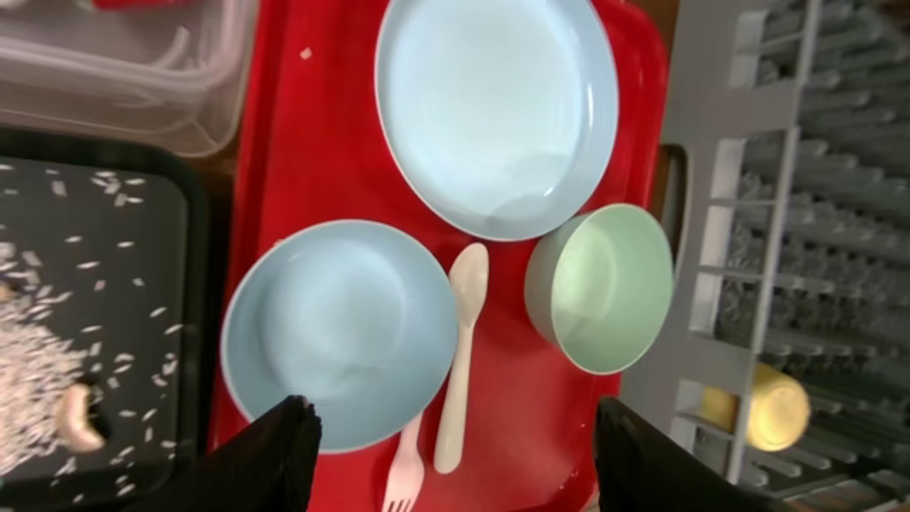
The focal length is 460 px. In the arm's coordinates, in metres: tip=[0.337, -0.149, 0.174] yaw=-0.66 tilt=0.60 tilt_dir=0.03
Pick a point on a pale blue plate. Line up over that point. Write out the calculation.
Pale blue plate: at (339, 333)
Spot straight below the gripper: (299, 288)
Offset right in the picture ≈ 0.023 m
Offset up in the picture ≈ -0.029 m
Picture right, in the arm's axes = (cos(yaw), sin(yaw)) = (cos(-0.66), sin(-0.66)) = (0.790, -0.613)
Picture up, in the arm's axes = (-sin(yaw), cos(yaw)) = (0.613, 0.790)
Move = offset right · picture right + offset up · picture up = 0.023 · (0.790, -0.613) + (-0.029) · (0.613, 0.790) = (0.000, -0.037) m
New position = tip + move = (0.337, -0.149) + (0.000, -0.037) = (0.337, -0.186) m
Distance to move = √(0.000² + (-0.037)²) = 0.037 m
Lined up already (within 0.02 m)? 0.037 ≥ 0.02, so no
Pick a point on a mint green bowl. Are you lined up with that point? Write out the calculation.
Mint green bowl: at (599, 278)
Spot straight below the gripper: (299, 288)
Offset right in the picture ≈ 0.232 m
Offset up in the picture ≈ -0.006 m, after correcting for the viewing angle (in raw pixels, the point is above the landing spot)
Picture right, in the arm's axes = (cos(yaw), sin(yaw)) = (cos(-0.66), sin(-0.66)) = (0.790, -0.613)
Picture up, in the arm's axes = (-sin(yaw), cos(yaw)) = (0.613, 0.790)
Move = offset right · picture right + offset up · picture up = 0.232 · (0.790, -0.613) + (-0.006) · (0.613, 0.790) = (0.180, -0.147) m
New position = tip + move = (0.337, -0.149) + (0.180, -0.147) = (0.517, -0.296) m
Distance to move = √(0.180² + (-0.147)²) = 0.232 m
Lined up (within 0.02 m)? 0.232 ≥ 0.02, so no
